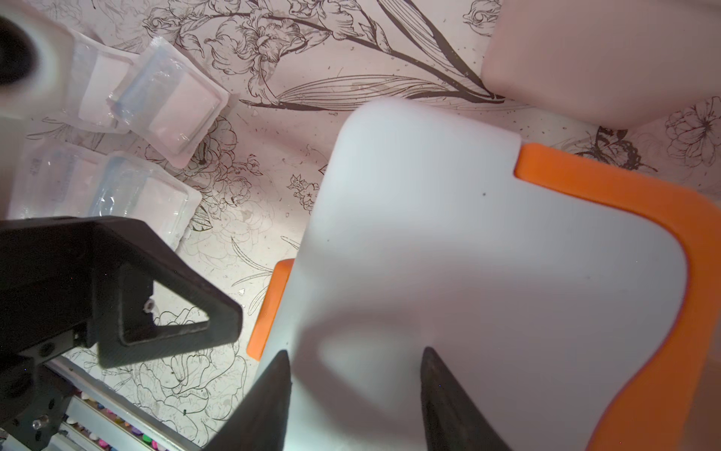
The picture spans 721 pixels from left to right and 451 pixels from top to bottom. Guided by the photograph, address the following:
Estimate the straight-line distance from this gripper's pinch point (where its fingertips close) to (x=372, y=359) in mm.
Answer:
7

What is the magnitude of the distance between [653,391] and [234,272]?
0.959ft

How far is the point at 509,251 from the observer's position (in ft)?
0.306

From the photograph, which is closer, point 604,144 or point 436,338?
point 436,338

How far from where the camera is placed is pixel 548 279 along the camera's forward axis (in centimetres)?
9.1

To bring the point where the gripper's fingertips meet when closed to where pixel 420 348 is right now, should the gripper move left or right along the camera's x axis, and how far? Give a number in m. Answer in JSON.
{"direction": "right", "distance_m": 0.025}

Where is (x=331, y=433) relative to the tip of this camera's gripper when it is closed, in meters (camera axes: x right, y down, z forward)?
(-0.009, 0.027, 0.004)

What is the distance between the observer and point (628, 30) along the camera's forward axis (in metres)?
0.149

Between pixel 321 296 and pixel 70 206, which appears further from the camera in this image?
pixel 70 206

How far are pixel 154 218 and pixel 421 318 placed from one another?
307 mm

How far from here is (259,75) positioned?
280 millimetres

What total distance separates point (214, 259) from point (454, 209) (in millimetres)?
261

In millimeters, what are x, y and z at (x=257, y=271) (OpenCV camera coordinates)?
(-101, 50, 266)

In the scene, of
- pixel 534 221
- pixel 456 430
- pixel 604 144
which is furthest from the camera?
pixel 604 144

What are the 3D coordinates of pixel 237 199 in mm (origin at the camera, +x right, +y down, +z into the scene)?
(-125, -22, 273)

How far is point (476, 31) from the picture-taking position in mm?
255

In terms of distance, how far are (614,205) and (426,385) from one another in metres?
0.090

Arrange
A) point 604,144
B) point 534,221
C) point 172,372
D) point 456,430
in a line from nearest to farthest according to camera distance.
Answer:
point 456,430 → point 534,221 → point 604,144 → point 172,372

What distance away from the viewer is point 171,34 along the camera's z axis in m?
0.296

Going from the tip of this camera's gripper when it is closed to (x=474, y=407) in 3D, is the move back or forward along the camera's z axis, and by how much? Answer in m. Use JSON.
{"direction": "back", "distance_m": 0.028}

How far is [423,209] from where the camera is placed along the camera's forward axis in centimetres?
9.8

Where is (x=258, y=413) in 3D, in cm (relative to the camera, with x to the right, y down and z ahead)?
(-2.5, 4.7, 6.7)

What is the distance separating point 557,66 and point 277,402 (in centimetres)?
27.0

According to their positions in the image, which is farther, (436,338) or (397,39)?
(397,39)

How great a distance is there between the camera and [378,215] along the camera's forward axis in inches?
3.97

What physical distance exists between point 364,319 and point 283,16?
1.041ft

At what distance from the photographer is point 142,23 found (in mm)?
302
